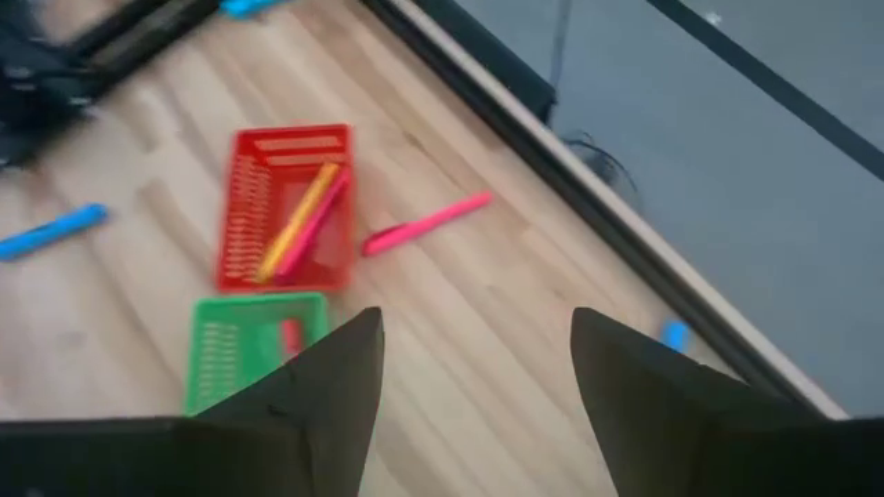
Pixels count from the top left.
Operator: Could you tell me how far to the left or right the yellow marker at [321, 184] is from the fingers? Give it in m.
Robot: Left 0.126 meters.
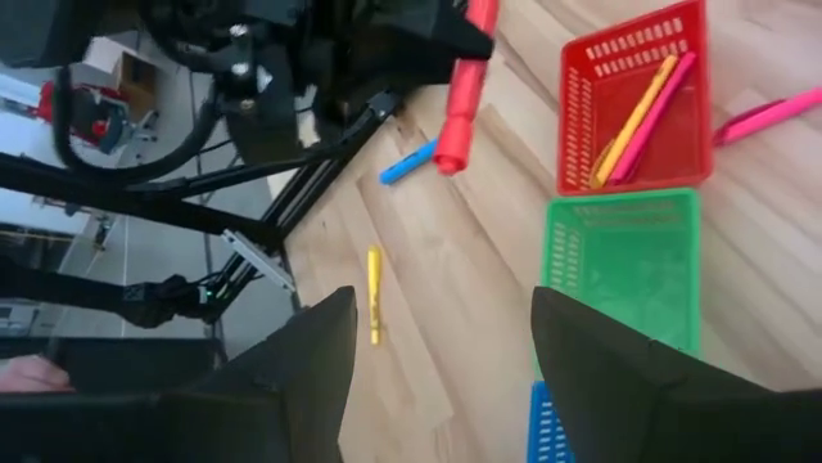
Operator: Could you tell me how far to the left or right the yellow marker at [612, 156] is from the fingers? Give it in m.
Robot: Right 0.179 meters.
